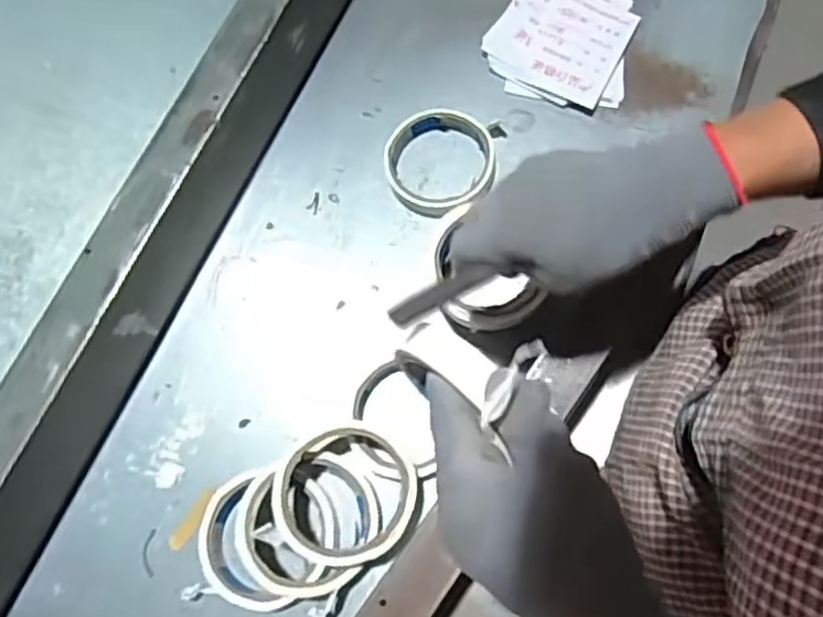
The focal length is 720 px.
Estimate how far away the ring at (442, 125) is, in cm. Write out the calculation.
Edges: (383, 163), (496, 163)
Real size: about 9.3 cm
Size in the image = 496 - 383 = 113 px
Distance = focal length * real size / size in the image = 720 * 9.3 / 113 = 59.3 cm
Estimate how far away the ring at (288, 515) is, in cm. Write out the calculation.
Edges: (271, 497), (419, 497)
Real size: about 10.0 cm
Size in the image = 419 - 271 = 148 px
Distance = focal length * real size / size in the image = 720 * 10.0 / 148 = 48.6 cm
